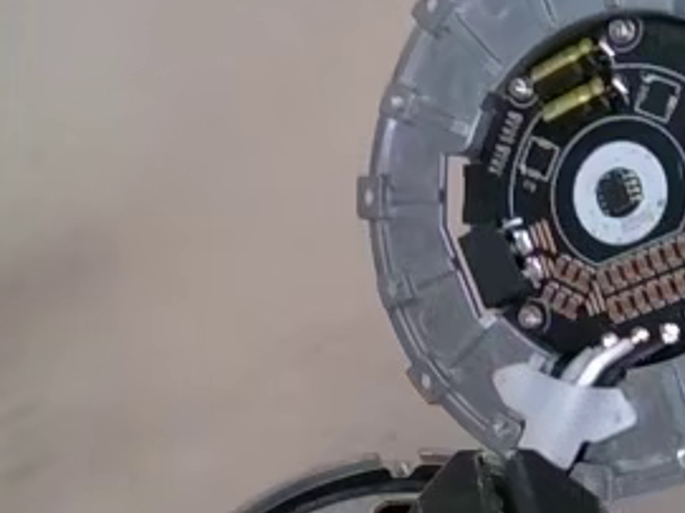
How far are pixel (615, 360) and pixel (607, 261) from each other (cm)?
1.5cm
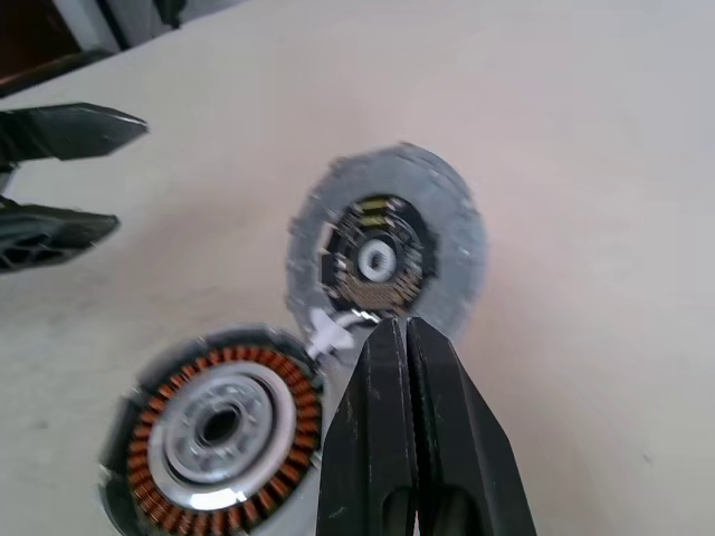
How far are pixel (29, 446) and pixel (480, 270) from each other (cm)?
20.5cm
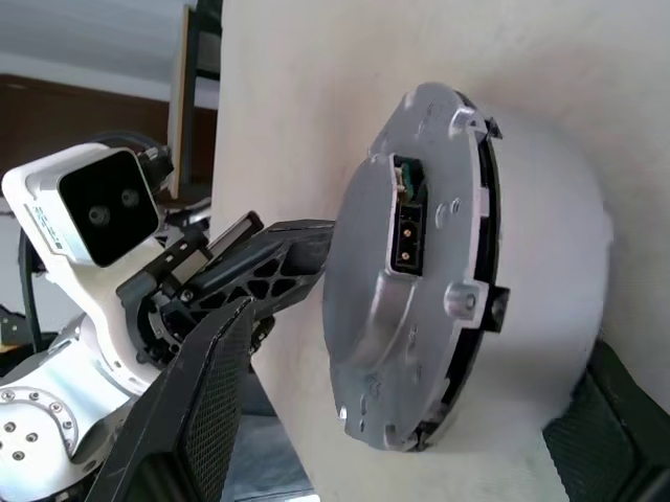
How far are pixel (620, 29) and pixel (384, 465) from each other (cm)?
16.4cm
